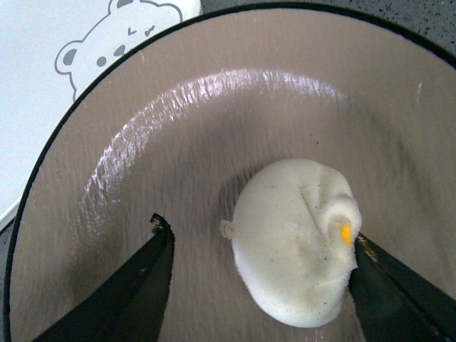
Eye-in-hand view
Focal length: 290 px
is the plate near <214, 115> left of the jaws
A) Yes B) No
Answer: A)
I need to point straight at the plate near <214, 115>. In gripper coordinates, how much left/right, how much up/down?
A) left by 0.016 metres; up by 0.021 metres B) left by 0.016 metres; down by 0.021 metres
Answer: A)
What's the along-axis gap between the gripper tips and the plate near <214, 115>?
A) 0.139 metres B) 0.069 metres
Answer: B)
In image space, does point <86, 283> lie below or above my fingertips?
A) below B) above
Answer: A)
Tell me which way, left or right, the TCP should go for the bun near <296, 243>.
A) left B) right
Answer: B)
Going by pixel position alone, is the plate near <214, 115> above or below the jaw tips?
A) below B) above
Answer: B)
